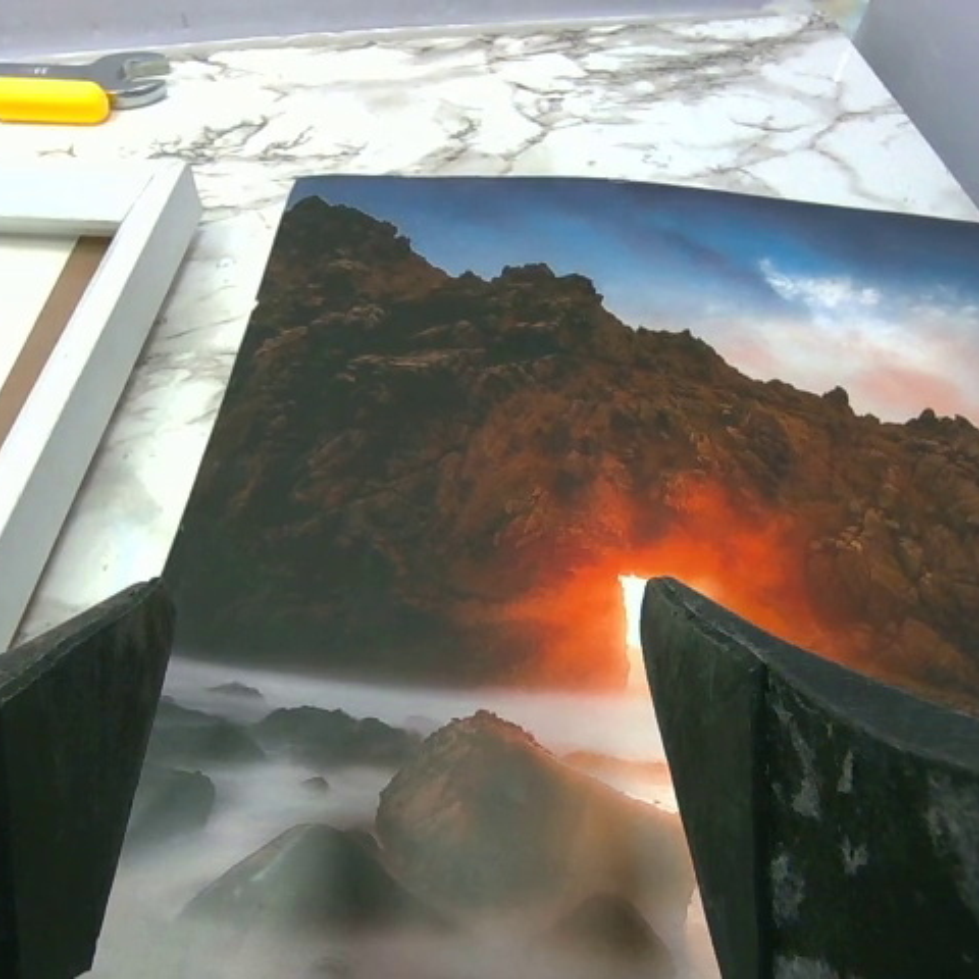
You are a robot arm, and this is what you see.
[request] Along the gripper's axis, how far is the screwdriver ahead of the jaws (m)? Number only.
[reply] 0.321
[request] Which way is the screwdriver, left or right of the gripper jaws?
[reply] left
